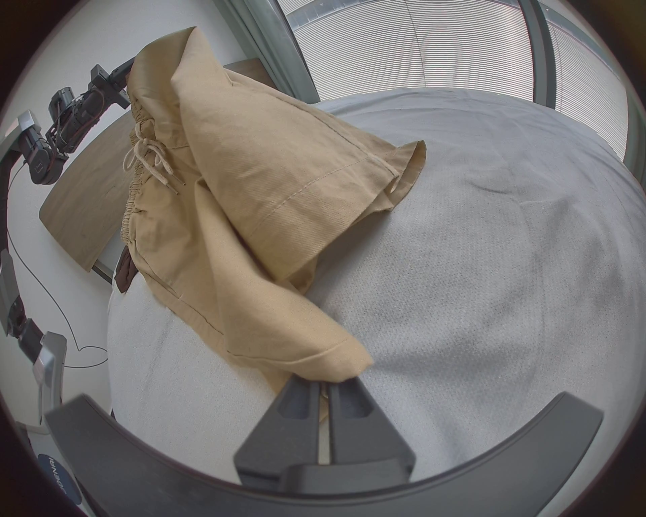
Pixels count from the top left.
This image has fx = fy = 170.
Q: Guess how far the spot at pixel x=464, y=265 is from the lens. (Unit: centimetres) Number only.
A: 8.4
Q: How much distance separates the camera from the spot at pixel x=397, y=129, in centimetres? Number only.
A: 22.4
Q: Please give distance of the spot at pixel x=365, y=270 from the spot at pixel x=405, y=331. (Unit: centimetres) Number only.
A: 4.3
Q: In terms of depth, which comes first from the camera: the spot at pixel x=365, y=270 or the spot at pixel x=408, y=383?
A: spot at pixel x=408, y=383
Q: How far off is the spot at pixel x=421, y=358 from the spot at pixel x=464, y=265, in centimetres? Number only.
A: 5.9
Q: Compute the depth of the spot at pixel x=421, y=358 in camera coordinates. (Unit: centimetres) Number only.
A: 6.9
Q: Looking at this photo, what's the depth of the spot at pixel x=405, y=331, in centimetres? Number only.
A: 7.9
